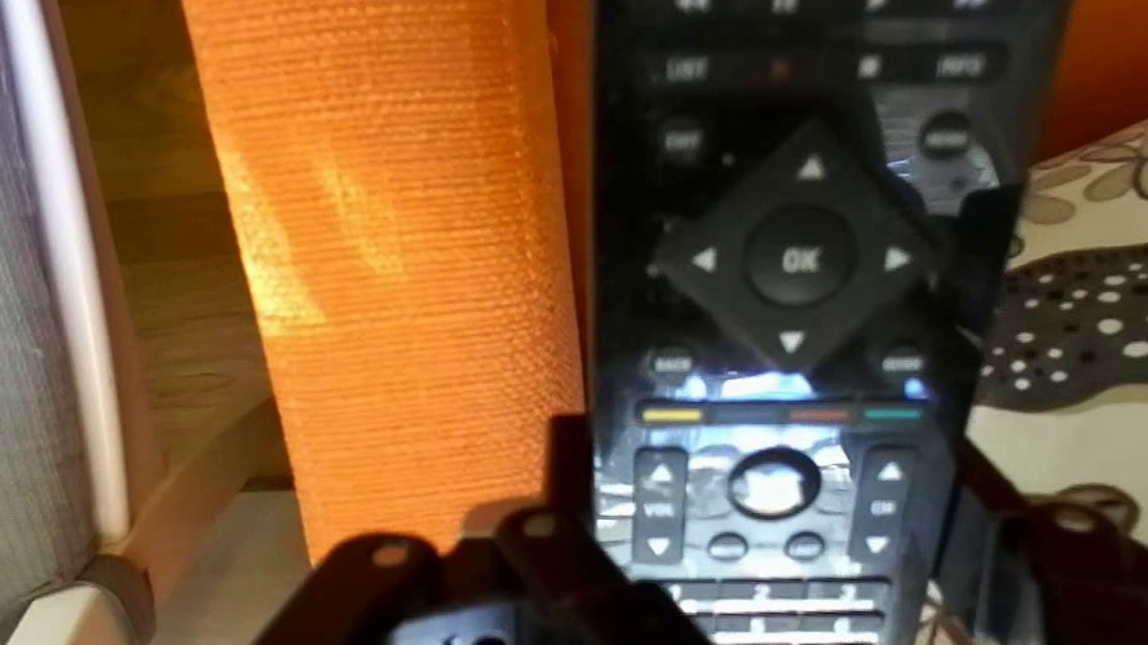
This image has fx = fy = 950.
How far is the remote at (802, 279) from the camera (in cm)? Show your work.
True span ≈ 5.5 cm
Endpoints: (595, 279), (998, 279)
Span in pixels = 998 - 595 = 403 px
Depth = focal length × true span / span in pixels = 950 × 5.5 / 403 = 13.0 cm
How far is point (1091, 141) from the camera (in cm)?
42.6
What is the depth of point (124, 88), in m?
0.865
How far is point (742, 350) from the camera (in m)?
0.132
